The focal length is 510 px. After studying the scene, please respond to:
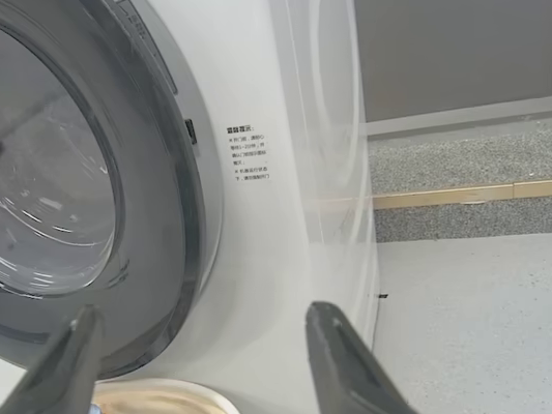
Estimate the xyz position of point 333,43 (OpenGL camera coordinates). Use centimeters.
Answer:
(5.9, 17.6, -58.0)

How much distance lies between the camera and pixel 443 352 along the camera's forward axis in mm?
809

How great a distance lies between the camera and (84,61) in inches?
14.65

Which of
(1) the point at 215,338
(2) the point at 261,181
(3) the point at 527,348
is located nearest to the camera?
(2) the point at 261,181

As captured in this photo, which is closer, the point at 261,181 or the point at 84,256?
the point at 261,181

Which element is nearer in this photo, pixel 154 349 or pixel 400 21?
pixel 154 349

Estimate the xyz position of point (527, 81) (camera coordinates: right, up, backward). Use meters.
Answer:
(0.549, 0.276, -1.230)

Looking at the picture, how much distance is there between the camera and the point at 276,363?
51.4 centimetres

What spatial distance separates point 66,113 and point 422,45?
95.6 centimetres

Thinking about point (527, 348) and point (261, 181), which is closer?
point (261, 181)

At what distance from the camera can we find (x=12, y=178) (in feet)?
1.779

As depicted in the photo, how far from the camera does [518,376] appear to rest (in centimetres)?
74.7

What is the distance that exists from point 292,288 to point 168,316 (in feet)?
0.383

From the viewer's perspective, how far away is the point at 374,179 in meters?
1.134

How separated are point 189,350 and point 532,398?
47.7 centimetres

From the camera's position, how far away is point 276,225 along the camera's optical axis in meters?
0.440

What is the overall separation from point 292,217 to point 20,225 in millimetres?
339

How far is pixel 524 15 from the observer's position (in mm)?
1172

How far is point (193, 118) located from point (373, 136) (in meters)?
0.898

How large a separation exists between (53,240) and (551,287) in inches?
31.75

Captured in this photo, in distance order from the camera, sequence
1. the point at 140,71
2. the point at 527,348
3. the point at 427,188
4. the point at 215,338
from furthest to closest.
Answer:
the point at 427,188
the point at 527,348
the point at 215,338
the point at 140,71

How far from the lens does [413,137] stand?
1.265m

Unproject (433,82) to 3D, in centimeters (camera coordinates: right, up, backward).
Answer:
(35.4, 28.5, -125.7)
